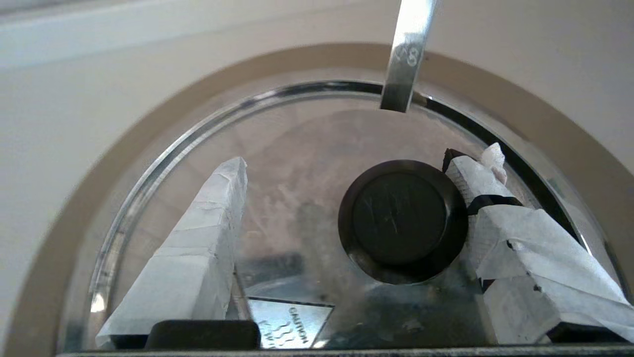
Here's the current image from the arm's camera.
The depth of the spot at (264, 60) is 205 mm.
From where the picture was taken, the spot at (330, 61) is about 199 mm away.
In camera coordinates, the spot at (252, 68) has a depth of 202 mm.
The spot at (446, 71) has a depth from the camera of 197 mm.
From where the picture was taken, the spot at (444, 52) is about 207 mm away.
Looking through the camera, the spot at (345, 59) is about 200 mm away.
